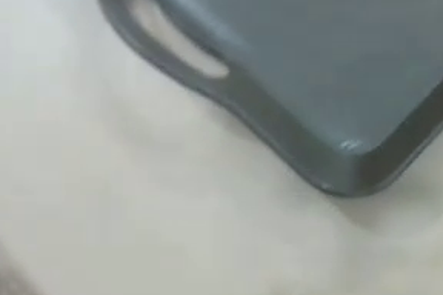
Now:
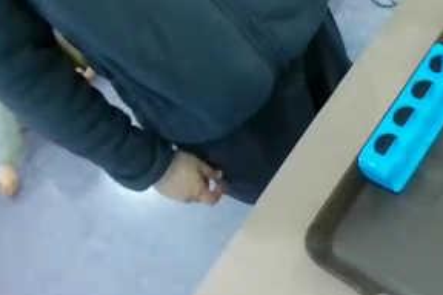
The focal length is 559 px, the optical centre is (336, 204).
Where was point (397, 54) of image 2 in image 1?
out of view
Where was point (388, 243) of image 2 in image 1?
out of view
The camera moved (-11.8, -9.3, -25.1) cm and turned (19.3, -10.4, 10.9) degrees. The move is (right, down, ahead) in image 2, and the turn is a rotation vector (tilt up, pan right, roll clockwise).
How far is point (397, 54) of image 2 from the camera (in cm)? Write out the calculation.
Same point in image 1: out of view, so can't triangulate
Estimated depth ≈ 69.2 cm
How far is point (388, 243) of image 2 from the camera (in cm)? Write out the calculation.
Same point in image 1: out of view, so can't triangulate
Estimated depth ≈ 60.7 cm
